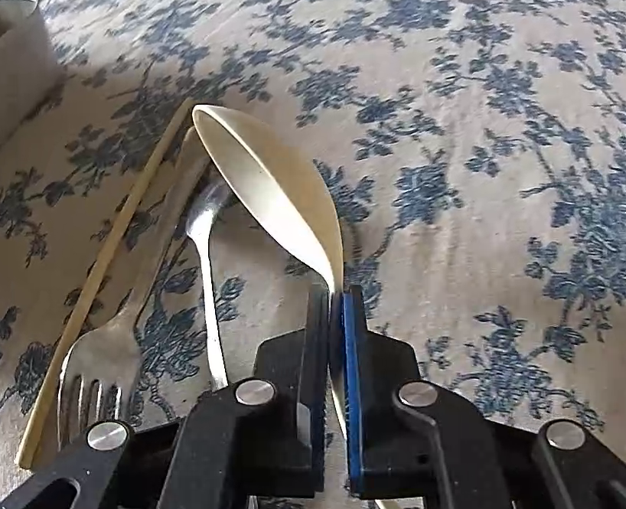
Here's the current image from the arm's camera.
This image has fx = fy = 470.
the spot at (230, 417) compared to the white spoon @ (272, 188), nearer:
spot at (230, 417)
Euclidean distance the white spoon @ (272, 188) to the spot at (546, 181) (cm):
14
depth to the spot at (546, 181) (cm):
21
